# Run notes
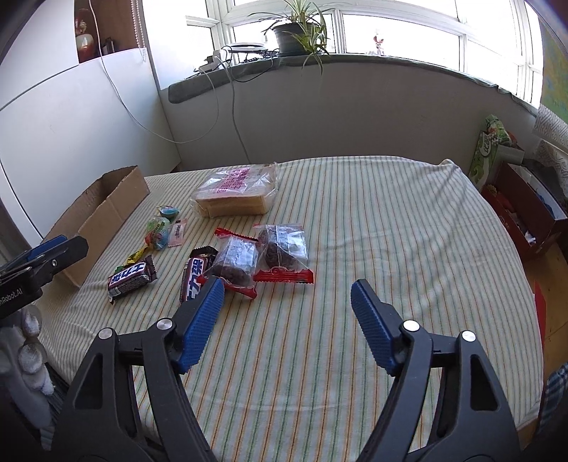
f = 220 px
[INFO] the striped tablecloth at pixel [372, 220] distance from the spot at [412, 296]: 11 cm.
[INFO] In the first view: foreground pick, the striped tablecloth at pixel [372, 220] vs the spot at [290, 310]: The spot at [290, 310].
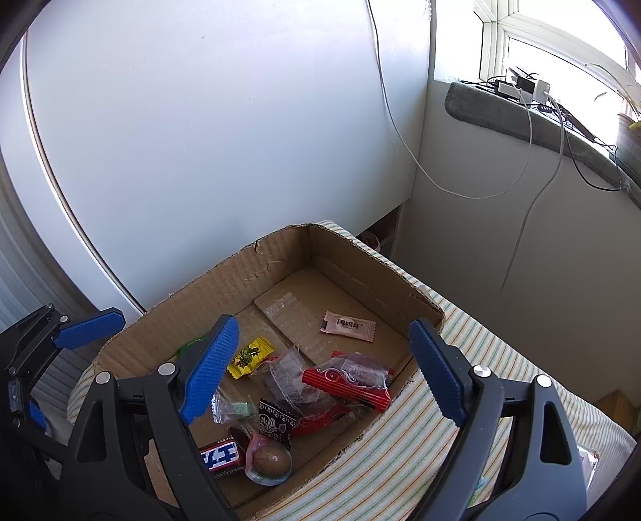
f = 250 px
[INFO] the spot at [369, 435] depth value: 16 cm.
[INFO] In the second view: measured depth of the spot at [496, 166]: 39 cm.
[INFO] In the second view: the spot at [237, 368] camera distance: 19 cm.
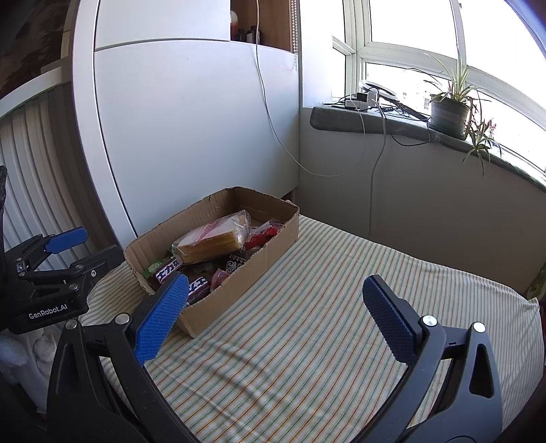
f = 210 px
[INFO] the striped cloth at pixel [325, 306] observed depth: 26 cm.
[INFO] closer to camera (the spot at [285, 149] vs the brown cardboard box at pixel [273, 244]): The brown cardboard box at pixel [273, 244].
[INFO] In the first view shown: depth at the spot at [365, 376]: 12 cm.
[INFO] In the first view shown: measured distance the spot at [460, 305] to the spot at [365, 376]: 11 cm.
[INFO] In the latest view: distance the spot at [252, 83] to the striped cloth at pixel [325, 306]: 53 cm.
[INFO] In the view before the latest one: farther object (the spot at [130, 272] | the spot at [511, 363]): The spot at [130, 272].
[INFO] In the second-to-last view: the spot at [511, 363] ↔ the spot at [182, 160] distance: 39 cm.
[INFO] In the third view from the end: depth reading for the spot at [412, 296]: 16 cm.
